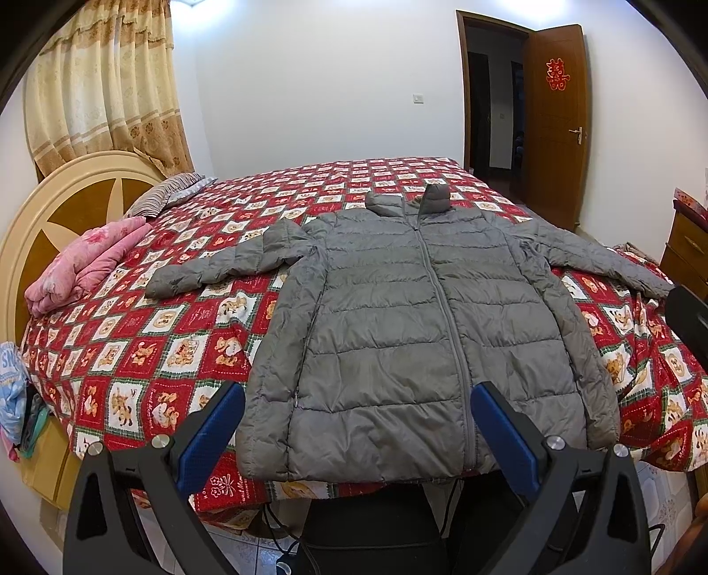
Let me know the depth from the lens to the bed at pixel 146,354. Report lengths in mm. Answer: 336
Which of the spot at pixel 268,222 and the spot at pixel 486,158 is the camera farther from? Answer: spot at pixel 486,158
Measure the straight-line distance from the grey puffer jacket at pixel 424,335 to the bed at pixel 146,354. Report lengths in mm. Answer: 417
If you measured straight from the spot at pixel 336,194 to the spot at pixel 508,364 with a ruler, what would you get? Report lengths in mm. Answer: 771
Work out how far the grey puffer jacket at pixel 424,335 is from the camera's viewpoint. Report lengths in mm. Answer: 306
